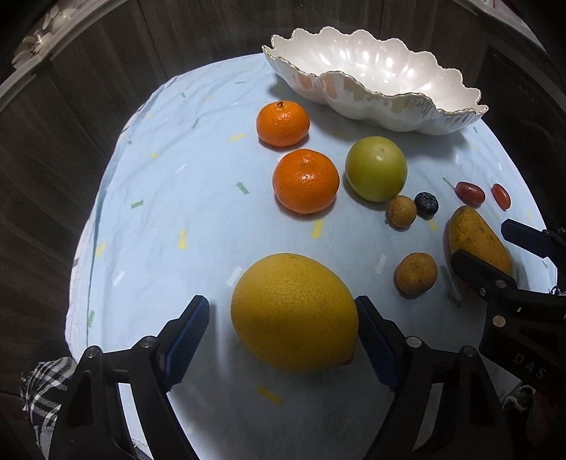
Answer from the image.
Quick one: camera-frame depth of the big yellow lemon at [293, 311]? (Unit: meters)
0.076m or so.
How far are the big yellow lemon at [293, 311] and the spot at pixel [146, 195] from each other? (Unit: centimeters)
approx 17.5cm
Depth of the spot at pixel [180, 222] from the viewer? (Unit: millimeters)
It's 157mm away.
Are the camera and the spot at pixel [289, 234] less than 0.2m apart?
yes
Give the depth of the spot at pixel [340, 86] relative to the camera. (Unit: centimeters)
I'd say 13.6cm.
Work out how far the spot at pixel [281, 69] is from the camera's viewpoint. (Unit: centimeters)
Around 15.9cm.
